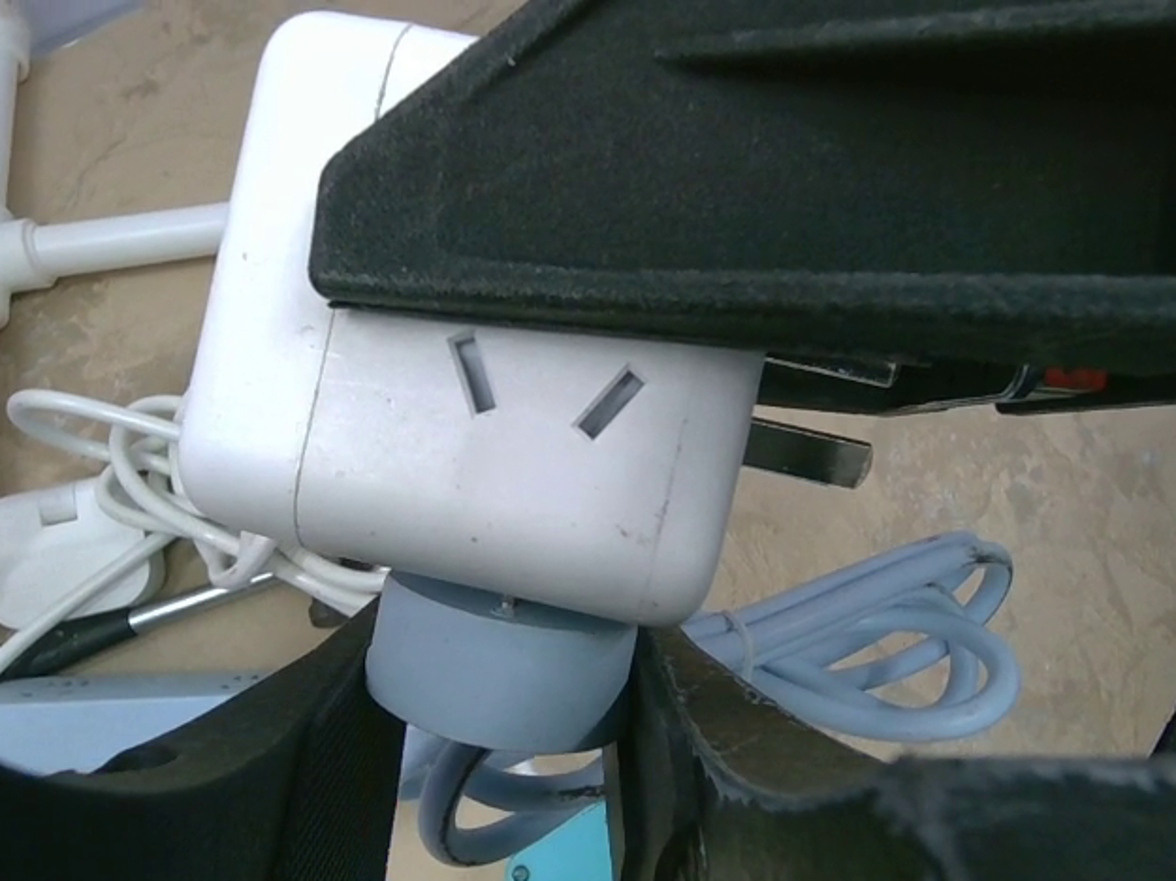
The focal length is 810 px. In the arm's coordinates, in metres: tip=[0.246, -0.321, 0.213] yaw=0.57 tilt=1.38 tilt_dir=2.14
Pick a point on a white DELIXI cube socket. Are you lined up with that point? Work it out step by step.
White DELIXI cube socket: at (497, 460)
Going straight down, the gripper lands at: (518, 591)
Gap right in the image: about 0.000 m
Gap up in the image: about -0.015 m, ignoring height (the point only appears above the landing spot because of the viewpoint)
Image right, in the arm's axes = (cos(yaw), sin(yaw)) = (cos(0.57), sin(0.57)) = (0.842, 0.540)
Image up, in the arm's axes = (-sin(yaw), cos(yaw)) = (-0.540, 0.842)
Move = gap right * image right + gap up * image up = 0.000 * (0.842, 0.540) + (-0.015) * (-0.540, 0.842) = (0.008, -0.013) m
Target = tip + move = (0.246, -0.321) + (0.008, -0.013) = (0.254, -0.334) m
Distance to move = sqrt(0.008^2 + (-0.013)^2) = 0.015 m
Lined up (within 0.02 m)? 0.015 < 0.02, so yes
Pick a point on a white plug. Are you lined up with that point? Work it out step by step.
White plug: at (47, 535)
Going straight down, the gripper lands at: (518, 591)
Gap right in the image: about -0.198 m
Gap up in the image: about 0.085 m
Image right, in the arm's axes = (cos(yaw), sin(yaw)) = (cos(0.57), sin(0.57)) = (0.842, 0.540)
Image up, in the arm's axes = (-sin(yaw), cos(yaw)) = (-0.540, 0.842)
Move = gap right * image right + gap up * image up = -0.198 * (0.842, 0.540) + 0.085 * (-0.540, 0.842) = (-0.213, -0.035) m
Target = tip + move = (0.246, -0.321) + (-0.213, -0.035) = (0.033, -0.356) m
Distance to move = sqrt((-0.213)^2 + (-0.035)^2) = 0.216 m
Lined up (within 0.02 m)? 0.216 >= 0.02, so no
